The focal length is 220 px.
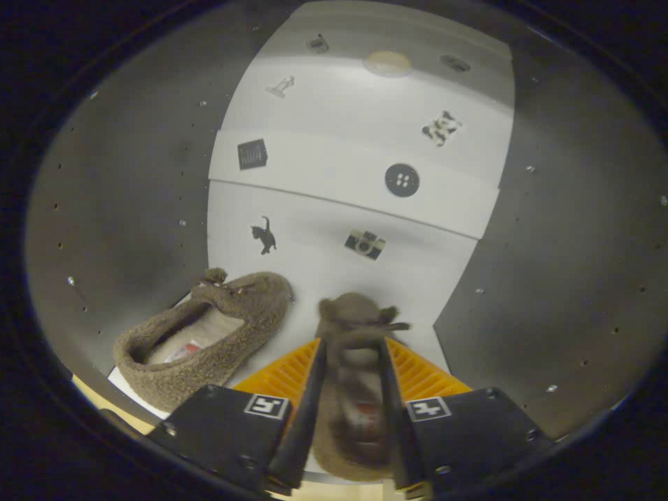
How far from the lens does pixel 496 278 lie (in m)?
0.190

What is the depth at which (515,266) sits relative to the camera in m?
0.165

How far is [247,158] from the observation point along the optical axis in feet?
0.731

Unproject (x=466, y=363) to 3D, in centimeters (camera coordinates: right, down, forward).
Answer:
(14.4, 14.5, 18.4)

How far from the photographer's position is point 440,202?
0.226 meters

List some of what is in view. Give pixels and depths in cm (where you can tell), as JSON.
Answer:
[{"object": "fuzzy brown slipper", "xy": [354, 390]}, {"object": "white cabinet floor", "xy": [318, 271], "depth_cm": 27.6}]

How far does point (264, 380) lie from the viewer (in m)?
0.088

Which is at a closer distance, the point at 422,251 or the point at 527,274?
the point at 527,274

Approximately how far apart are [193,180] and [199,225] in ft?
0.221

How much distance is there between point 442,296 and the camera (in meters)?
0.276

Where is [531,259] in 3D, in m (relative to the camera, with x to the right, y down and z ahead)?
(0.177, 0.009, 0.143)

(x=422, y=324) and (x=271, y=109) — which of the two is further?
(x=422, y=324)

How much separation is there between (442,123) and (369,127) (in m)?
0.083

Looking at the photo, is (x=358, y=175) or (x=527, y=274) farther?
(x=358, y=175)

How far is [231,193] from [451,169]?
0.256 metres

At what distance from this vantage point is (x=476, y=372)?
0.525ft

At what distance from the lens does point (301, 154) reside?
218 mm

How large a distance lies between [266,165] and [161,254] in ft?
0.531
